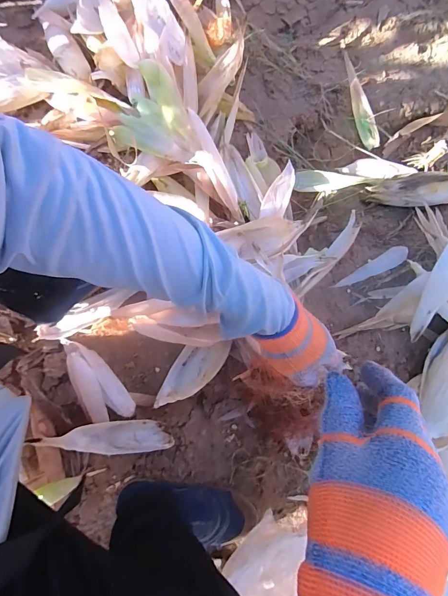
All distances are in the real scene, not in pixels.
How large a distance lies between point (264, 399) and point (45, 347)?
16.76 inches

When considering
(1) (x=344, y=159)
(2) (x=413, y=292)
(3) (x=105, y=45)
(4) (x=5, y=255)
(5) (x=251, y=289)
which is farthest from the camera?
(1) (x=344, y=159)

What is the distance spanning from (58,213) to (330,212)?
26.91 inches

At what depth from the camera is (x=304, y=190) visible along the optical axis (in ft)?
2.48

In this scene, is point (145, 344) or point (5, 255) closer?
point (5, 255)

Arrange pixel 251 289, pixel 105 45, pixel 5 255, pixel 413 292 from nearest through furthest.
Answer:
pixel 5 255
pixel 251 289
pixel 413 292
pixel 105 45

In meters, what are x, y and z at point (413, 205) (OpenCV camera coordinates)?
(0.414, -0.203, 0.735)

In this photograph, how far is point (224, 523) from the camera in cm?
58.2

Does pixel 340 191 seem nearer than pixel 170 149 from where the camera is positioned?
No

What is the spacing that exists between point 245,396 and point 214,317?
0.538ft

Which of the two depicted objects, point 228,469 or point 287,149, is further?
point 287,149

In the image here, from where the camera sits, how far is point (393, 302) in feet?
2.11

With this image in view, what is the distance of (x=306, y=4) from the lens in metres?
0.85

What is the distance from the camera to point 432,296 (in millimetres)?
609

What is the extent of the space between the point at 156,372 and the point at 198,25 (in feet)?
2.24

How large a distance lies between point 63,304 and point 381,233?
2.115 feet

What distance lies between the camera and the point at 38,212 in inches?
8.34

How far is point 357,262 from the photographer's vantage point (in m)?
0.70

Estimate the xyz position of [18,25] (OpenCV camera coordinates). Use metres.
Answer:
(-0.487, -0.645, 0.788)

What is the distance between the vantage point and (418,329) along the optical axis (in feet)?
2.01

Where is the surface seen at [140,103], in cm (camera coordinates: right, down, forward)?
(-16.7, -38.9, 67.1)

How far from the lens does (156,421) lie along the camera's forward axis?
2.102 feet

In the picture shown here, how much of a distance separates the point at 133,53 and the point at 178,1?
13.3 cm
